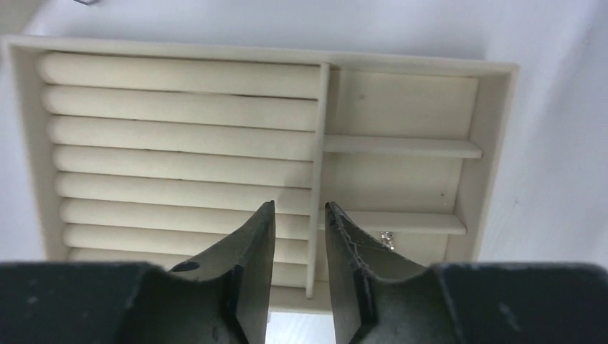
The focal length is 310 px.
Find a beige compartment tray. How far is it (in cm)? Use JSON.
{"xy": [180, 132], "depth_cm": 15.2}
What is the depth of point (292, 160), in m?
0.154
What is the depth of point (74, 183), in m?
0.160
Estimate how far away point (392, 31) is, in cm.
15.0
